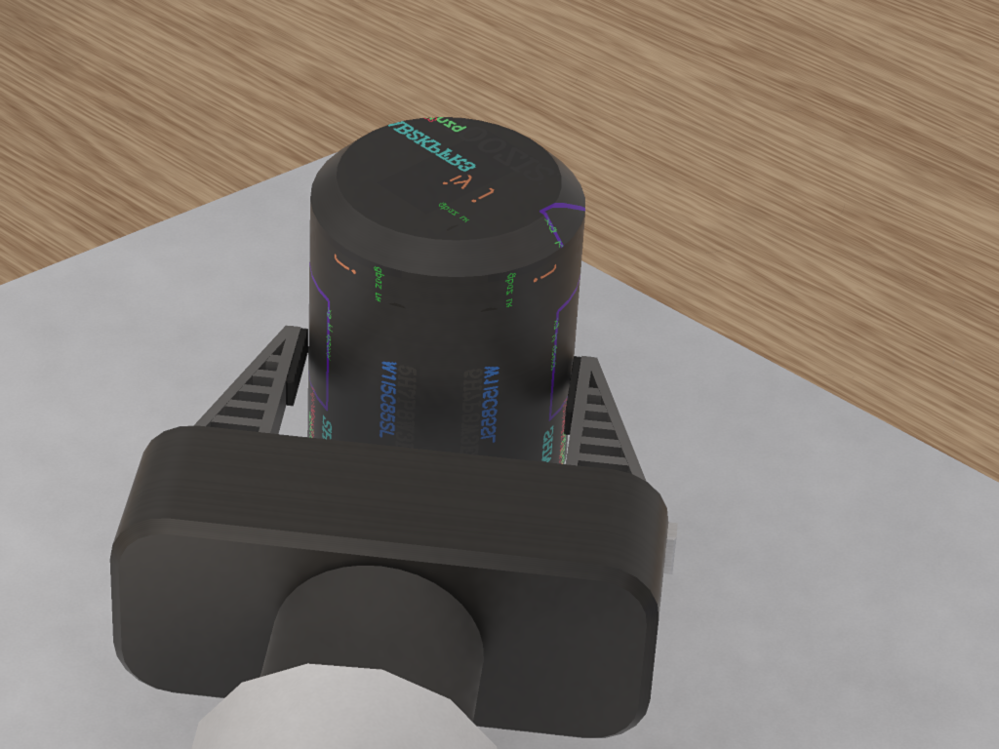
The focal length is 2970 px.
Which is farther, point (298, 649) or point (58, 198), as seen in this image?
point (58, 198)

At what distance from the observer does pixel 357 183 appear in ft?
2.274

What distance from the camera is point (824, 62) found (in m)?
3.159

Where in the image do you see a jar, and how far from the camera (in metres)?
(444, 291), 0.678 metres

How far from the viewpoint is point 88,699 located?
79.2 cm

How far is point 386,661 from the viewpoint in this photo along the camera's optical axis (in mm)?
603

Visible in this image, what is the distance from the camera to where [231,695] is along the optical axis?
1.941 ft

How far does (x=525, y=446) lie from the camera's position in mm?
714

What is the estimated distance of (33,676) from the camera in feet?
2.625

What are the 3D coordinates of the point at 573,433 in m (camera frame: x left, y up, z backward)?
(-0.017, -0.014, -0.695)

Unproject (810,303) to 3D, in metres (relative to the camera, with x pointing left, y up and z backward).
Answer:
(-0.285, 0.065, -2.724)

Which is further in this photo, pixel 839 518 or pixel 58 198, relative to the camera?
pixel 58 198

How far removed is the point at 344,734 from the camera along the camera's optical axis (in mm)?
570

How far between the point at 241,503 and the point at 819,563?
0.268m

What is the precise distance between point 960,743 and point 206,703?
20.1cm

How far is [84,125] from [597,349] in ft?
6.842

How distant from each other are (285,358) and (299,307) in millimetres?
258

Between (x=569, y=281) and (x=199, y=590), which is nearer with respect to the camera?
(x=199, y=590)
